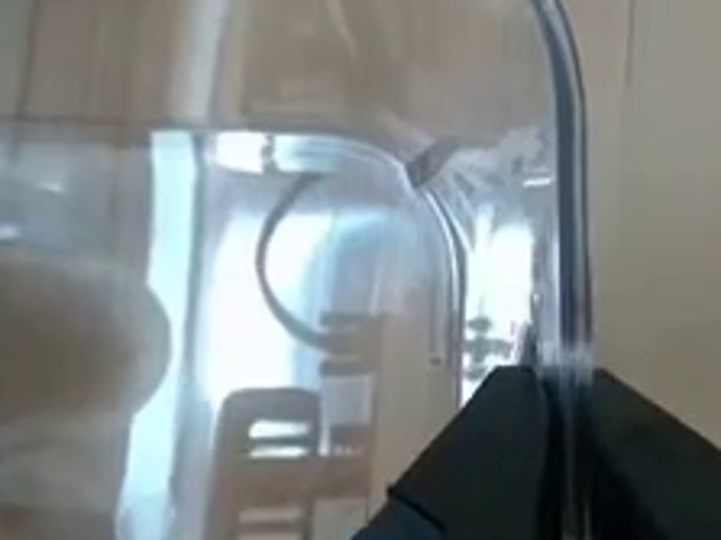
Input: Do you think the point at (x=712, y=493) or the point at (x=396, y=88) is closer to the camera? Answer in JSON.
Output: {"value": "point at (x=712, y=493)"}
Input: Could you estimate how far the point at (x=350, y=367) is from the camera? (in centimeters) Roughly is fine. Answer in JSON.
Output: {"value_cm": 21}
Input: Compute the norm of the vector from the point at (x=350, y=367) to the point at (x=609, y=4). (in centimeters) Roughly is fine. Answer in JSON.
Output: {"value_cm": 9}
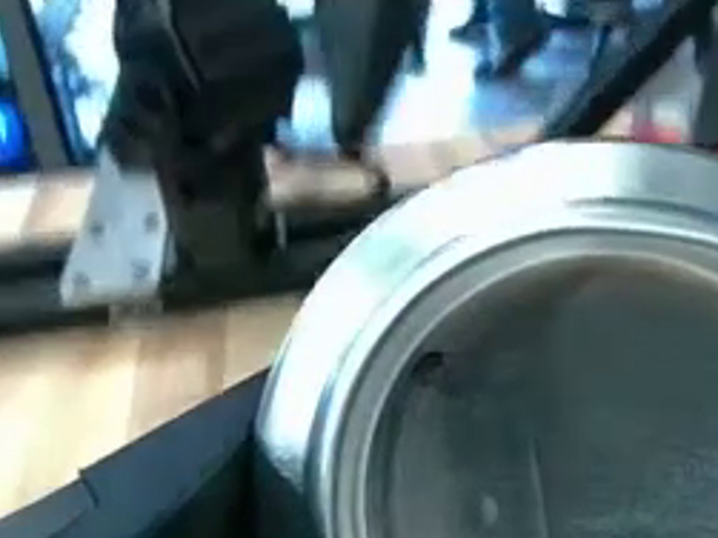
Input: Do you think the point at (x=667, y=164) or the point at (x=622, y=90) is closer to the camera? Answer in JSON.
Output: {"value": "point at (x=667, y=164)"}
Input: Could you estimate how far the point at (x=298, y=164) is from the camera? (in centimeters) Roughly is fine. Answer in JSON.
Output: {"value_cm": 62}
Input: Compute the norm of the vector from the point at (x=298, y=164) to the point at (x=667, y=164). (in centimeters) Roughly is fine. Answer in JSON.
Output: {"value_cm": 55}
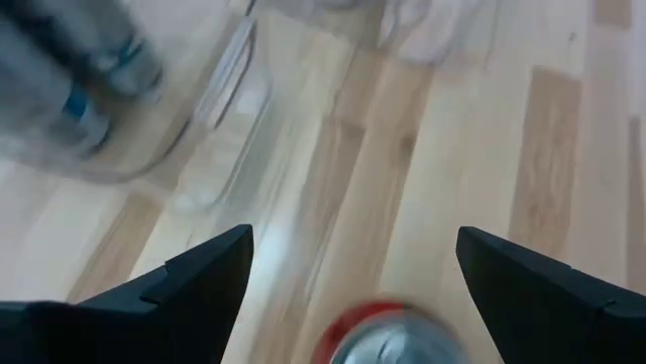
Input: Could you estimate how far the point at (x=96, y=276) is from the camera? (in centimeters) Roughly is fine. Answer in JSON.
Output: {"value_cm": 24}
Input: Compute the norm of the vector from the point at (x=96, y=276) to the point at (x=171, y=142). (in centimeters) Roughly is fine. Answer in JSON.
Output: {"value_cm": 12}
